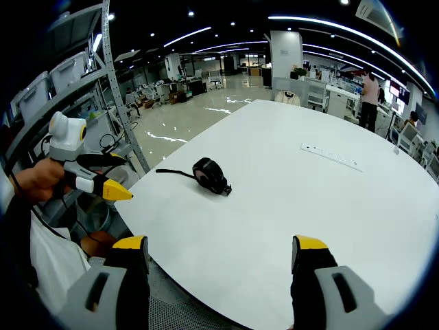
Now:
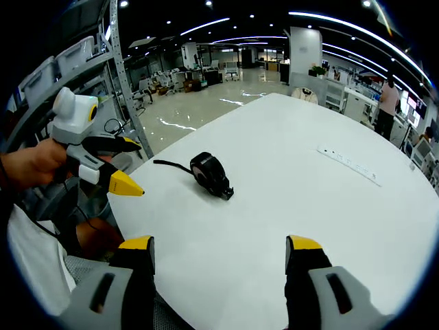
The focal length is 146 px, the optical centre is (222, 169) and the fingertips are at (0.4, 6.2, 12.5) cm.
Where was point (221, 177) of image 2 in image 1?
[220, 176]
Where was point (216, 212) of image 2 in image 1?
[217, 211]
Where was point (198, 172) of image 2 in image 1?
[201, 175]
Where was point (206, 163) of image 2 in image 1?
[207, 166]
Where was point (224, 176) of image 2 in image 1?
[222, 176]
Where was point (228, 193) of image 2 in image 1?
[227, 190]
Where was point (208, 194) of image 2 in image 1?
[209, 193]
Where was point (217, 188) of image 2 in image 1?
[217, 187]
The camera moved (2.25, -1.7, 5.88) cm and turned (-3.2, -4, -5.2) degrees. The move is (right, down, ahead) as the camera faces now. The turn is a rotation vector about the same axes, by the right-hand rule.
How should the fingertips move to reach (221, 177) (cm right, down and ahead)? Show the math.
In image 1: (220, 176)
Lens distortion: small
Corrected for the turn = (220, 176) rotated by (3.2, 4, 5.2) degrees = (230, 168)
Disparity in x = 230 - 221 = 9 px, too small to triangulate
Depth by eye ≈ 30.8 cm
Right of the camera ≈ -0.3 cm
Down from the camera ≈ 1.5 cm
Offset = (right, down, depth) - fingertips = (-0.3, 1.5, 30.8) - (0.4, 6.2, 12.5) = (-0.7, -4.7, 18.3) cm
If I closed now, would that point be between the fingertips? no
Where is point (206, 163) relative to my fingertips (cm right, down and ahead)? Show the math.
In image 1: (207, 166)
Lens distortion: small
Corrected for the turn = (207, 166) rotated by (3.2, 4, 5.2) degrees = (218, 157)
Disparity in x = 218 - 206 = 12 px
Pixels from centre = 218 - 222 = -4 px
Depth = (focal length · move right - pixels from centre · move ahead) / disparity = (146 · 2.25 - (-4) · 5.88) / 12 = (328.5 - (-23.52)) / 12 = 352.02 / 12 = 29.3 cm
Right of the camera = (x - centre x) · depth / focal length = (206 - 222) · 29.3 / 146 = -3.2 cm
Down from the camera = (y - centre y) · depth / focal length = (163 - 169) · 29.3 / 146 = -1.2 cm
Offset = (right, down, depth) - fingertips = (-3.2, -1.2, 29.3) - (0.4, 6.2, 12.5) = (-3.6, -7.4, 16.8) cm
If I closed now, would that point be between the fingertips? no
